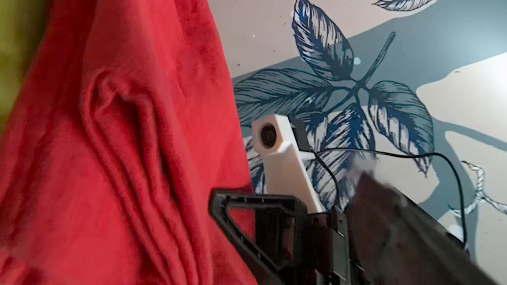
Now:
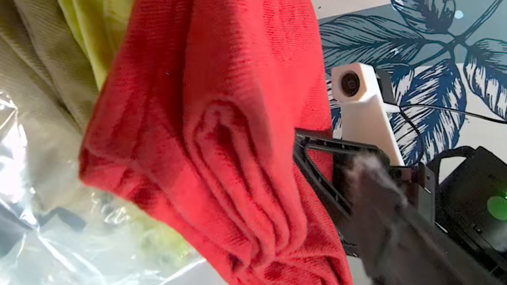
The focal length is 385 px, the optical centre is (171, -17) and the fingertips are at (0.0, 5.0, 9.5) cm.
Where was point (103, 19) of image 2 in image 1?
out of view
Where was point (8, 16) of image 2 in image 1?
out of view
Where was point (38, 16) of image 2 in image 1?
out of view
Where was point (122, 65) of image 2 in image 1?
[9, 143]
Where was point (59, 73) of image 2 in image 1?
out of view
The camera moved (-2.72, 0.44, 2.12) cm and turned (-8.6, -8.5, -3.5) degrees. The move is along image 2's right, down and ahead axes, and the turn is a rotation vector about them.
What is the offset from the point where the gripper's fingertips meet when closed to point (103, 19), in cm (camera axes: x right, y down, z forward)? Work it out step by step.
Match in image 1: out of view, so can't triangulate
Depth ≈ 13.5 cm
Right of the camera = (x - centre x) · depth / focal length = (103 - 171) · 13.5 / 385 = -2.4 cm
Down from the camera = (y - centre y) · depth / focal length = (19 - (-17)) · 13.5 / 385 = 1.3 cm
From the fingertips = (right, down, depth) - fingertips = (-2.4, 1.3, 13.5) - (0.0, 5.0, 9.5) = (-2.4, -3.7, 4.0) cm
Between the fingers? no
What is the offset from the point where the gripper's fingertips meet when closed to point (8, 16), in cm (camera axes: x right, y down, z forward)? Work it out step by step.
Match in image 1: out of view, so can't triangulate
Depth ≈ 15.4 cm
Right of the camera = (x - centre x) · depth / focal length = (8 - 171) · 15.4 / 385 = -6.5 cm
Down from the camera = (y - centre y) · depth / focal length = (16 - (-17)) · 15.4 / 385 = 1.3 cm
From the fingertips = (right, down, depth) - fingertips = (-6.5, 1.3, 15.4) - (0.0, 5.0, 9.5) = (-6.5, -3.7, 5.9) cm
Between the fingers? no
